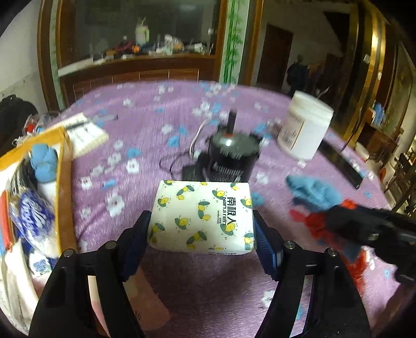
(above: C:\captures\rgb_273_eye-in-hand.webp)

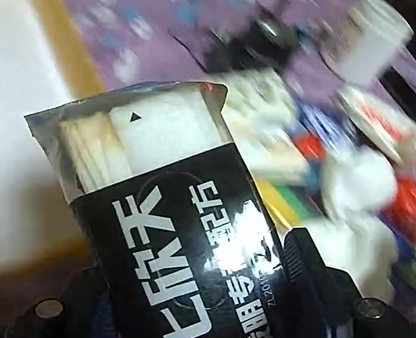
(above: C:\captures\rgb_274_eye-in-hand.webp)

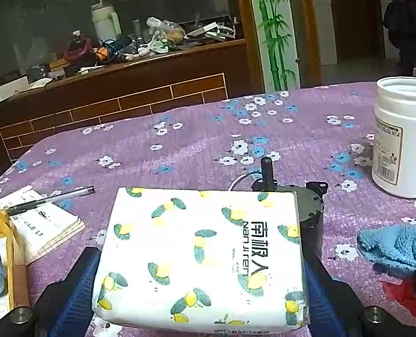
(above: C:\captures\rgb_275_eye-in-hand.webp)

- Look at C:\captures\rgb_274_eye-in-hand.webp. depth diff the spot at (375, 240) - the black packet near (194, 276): 13 cm
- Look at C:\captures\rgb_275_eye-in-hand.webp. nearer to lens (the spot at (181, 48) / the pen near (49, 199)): the pen near (49, 199)
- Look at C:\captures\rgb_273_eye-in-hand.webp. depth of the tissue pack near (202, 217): 10 cm
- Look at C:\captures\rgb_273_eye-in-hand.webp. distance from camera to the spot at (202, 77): 98 cm
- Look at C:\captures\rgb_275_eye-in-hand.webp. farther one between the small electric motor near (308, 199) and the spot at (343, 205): the spot at (343, 205)
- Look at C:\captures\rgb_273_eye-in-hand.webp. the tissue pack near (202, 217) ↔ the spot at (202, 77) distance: 111 cm
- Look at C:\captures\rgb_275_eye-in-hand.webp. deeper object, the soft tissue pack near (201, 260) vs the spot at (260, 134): the spot at (260, 134)
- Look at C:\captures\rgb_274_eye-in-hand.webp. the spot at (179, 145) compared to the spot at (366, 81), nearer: the spot at (179, 145)
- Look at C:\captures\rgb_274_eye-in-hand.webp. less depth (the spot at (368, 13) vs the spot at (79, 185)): the spot at (79, 185)
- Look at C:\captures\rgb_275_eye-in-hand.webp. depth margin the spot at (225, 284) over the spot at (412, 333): 3 cm
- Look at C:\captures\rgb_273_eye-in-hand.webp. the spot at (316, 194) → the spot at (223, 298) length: 11 cm
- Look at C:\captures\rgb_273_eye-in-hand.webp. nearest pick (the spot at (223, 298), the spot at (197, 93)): the spot at (223, 298)
